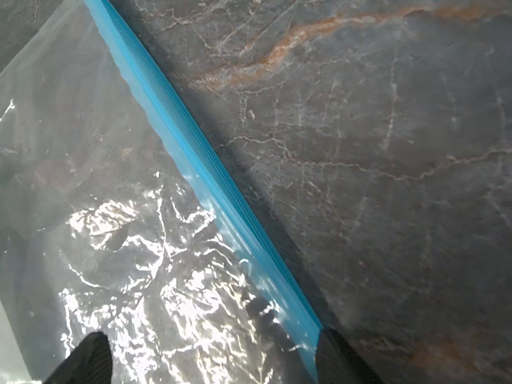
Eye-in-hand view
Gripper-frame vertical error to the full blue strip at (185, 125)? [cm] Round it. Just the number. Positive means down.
-4
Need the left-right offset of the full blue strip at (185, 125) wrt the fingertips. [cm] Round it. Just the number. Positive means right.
-1
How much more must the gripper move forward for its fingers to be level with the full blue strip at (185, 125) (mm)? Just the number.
79
